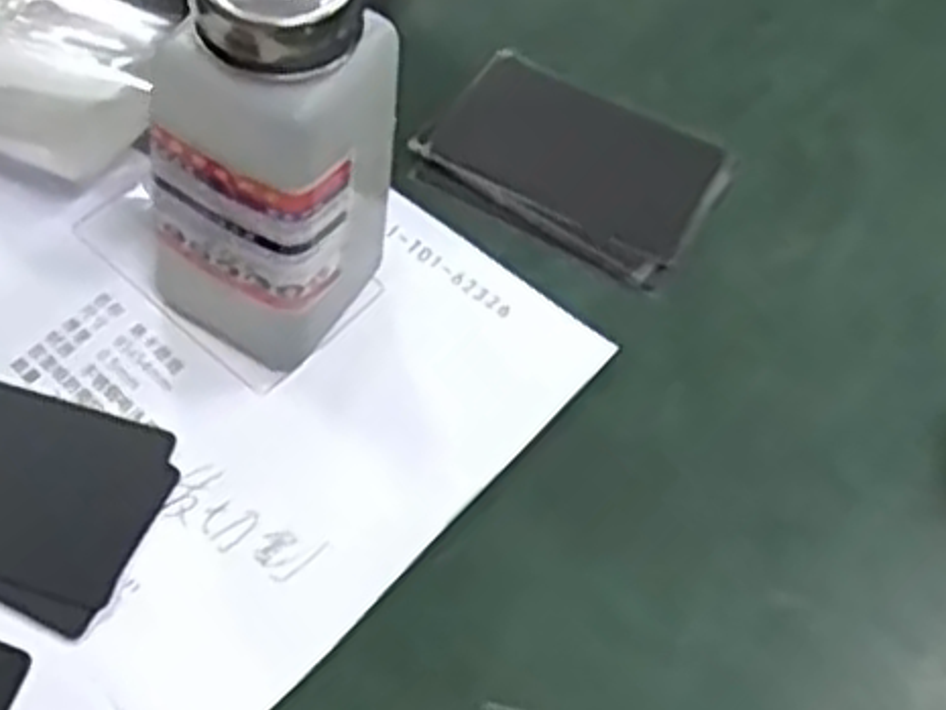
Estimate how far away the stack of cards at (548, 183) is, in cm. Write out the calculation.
Opposite edges: (454, 97), (695, 228)
Actual size ≈ 9.1 cm
Apparent size = sqrt((695 - 454)^2 + (228 - 97)^2) = 274 px
Focal length ≈ 1280 px
Distance from the camera = focal length * actual size / apparent size = 1280 * 9.1 / 274 = 42.5 cm
